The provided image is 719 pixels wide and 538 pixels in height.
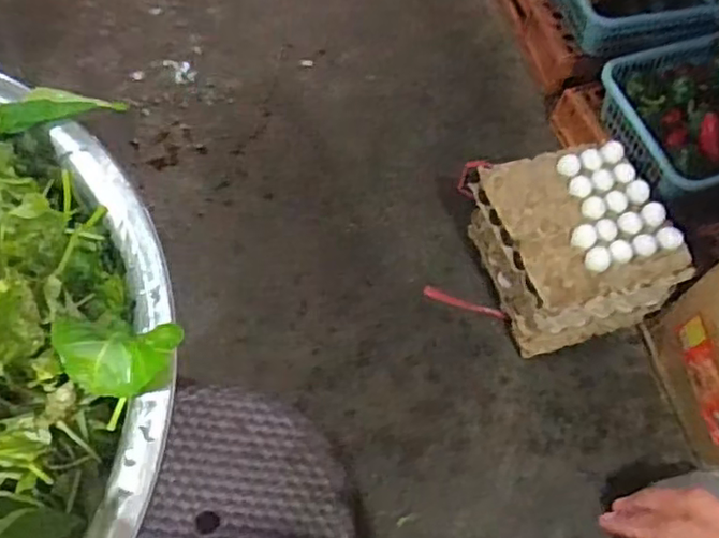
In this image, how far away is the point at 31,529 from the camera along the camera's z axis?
0.447m

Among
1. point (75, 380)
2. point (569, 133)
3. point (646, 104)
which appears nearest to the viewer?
point (75, 380)

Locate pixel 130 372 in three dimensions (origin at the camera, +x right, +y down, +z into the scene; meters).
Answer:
(-0.136, 0.061, 0.428)

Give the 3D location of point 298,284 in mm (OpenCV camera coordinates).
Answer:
(-118, 30, 1404)

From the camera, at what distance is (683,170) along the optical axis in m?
1.218

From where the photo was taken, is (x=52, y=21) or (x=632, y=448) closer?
(x=632, y=448)

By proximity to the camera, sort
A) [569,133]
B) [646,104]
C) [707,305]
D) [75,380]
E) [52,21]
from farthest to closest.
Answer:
[52,21] → [569,133] → [646,104] → [707,305] → [75,380]

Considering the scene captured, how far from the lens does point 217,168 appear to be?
1.507m

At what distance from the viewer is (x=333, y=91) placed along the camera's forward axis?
5.285ft

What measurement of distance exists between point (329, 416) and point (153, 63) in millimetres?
968

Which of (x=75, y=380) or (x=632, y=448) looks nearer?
(x=75, y=380)

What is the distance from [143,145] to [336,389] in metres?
0.658

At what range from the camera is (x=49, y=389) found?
43.4 centimetres

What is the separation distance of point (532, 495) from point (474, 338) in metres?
0.287

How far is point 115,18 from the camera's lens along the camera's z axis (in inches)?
67.21

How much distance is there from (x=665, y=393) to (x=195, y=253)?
91.0cm

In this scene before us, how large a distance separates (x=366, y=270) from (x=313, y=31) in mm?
640

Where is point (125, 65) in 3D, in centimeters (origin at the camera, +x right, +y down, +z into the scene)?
(-54.9, -47.6, 169.3)

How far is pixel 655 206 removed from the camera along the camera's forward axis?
122.5 cm

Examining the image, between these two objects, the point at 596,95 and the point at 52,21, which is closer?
the point at 596,95

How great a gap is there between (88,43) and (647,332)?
1372mm

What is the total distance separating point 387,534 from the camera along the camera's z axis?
1.190m

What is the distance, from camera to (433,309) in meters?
1.337
